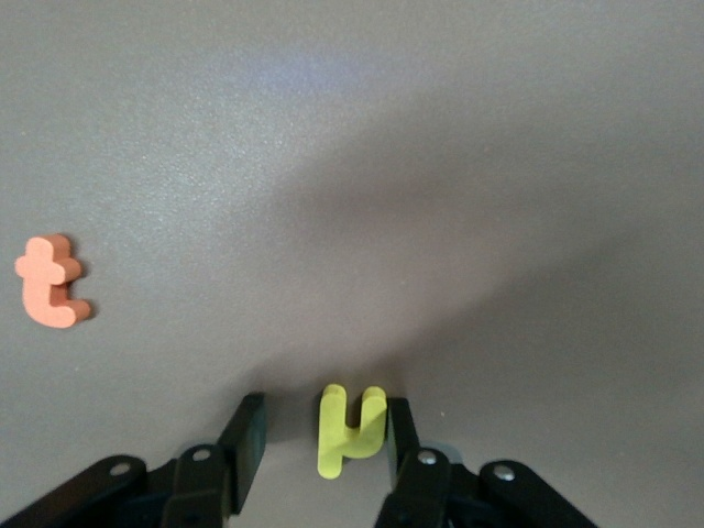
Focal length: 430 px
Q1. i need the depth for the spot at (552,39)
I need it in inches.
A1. 5.1in.

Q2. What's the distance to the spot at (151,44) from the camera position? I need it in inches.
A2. 5.2in.

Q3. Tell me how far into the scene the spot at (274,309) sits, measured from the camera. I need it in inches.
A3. 5.8in.

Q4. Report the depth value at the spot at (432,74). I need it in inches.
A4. 5.2in.

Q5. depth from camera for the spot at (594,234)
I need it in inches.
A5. 5.5in.

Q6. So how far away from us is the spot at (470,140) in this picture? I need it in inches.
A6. 5.3in.

